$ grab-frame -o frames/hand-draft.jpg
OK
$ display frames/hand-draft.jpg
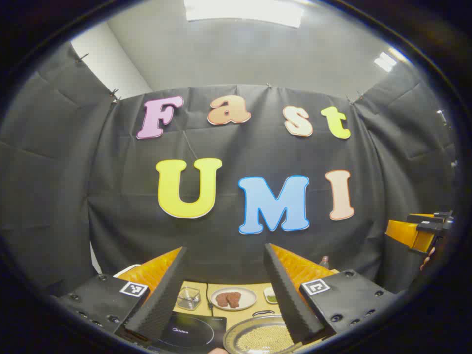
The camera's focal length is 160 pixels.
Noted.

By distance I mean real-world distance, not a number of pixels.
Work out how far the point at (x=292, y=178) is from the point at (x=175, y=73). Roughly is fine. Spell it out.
Two thousand four hundred ninety-two millimetres.
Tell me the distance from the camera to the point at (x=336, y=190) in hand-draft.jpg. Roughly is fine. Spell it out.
Seven hundred fifty-three millimetres.
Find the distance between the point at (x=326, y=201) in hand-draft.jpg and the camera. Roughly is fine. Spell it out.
Seven hundred forty-eight millimetres.
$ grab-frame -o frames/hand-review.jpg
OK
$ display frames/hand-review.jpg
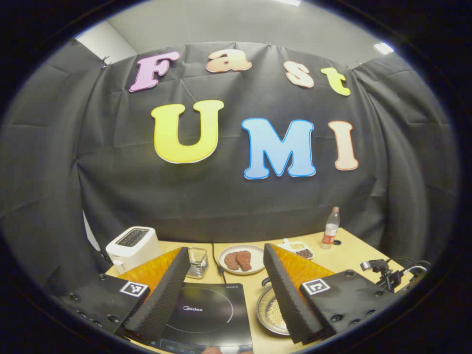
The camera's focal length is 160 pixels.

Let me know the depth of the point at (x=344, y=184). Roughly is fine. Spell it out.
Seven hundred seventy-one millimetres.
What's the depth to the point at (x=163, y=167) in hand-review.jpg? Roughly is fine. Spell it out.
Six hundred seventy-five millimetres.
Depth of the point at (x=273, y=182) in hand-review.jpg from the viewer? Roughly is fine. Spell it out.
Seven hundred thirty-seven millimetres.
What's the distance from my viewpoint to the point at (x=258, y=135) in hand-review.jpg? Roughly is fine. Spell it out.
Six hundred ninety-three millimetres.
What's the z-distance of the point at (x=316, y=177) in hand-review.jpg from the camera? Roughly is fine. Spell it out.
Seven hundred forty-four millimetres.
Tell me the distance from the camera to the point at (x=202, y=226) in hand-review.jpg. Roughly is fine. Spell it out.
Seven hundred forty-nine millimetres.
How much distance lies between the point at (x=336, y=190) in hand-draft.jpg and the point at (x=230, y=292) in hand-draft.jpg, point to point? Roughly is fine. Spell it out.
Eight hundred thirty-eight millimetres.
